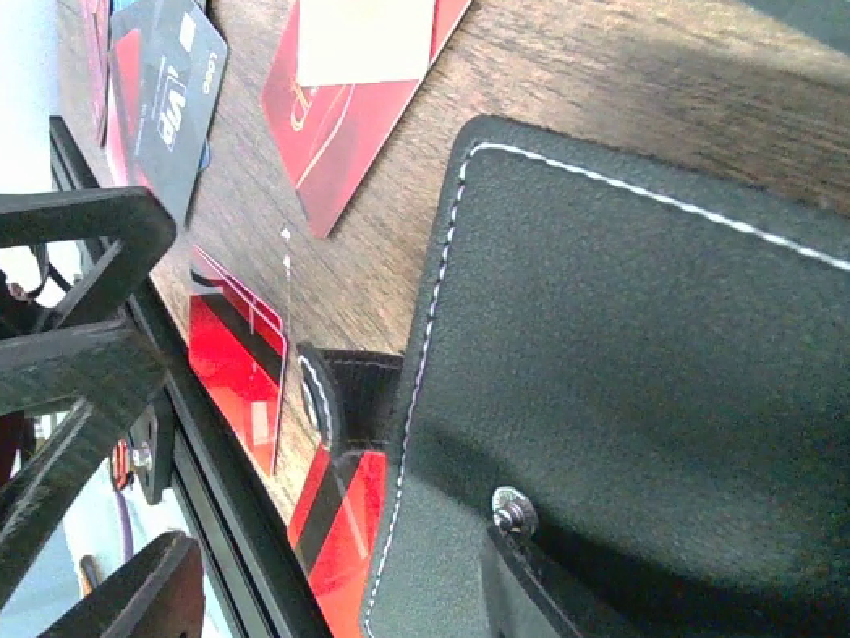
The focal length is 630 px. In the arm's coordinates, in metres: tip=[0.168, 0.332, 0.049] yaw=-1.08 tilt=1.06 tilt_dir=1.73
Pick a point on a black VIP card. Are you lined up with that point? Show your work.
Black VIP card: at (182, 51)
Going straight down, the gripper lands at: (436, 541)
Offset right in the picture ≈ -0.164 m
Offset up in the picture ≈ 0.119 m
Picture right, in the arm's axes = (cos(yaw), sin(yaw)) = (cos(-1.08), sin(-1.08)) = (0.471, -0.882)
Picture up, in the arm's axes = (-sin(yaw), cos(yaw)) = (0.882, 0.471)
Move = offset right · picture right + offset up · picture up = -0.164 · (0.471, -0.882) + 0.119 · (0.882, 0.471) = (0.028, 0.201) m
Target = tip + move = (0.168, 0.332) + (0.028, 0.201) = (0.196, 0.533) m
Length of the move = √(0.028² + 0.201²) = 0.203 m
Lined up (within 0.02 m)? 0.203 ≥ 0.02, so no
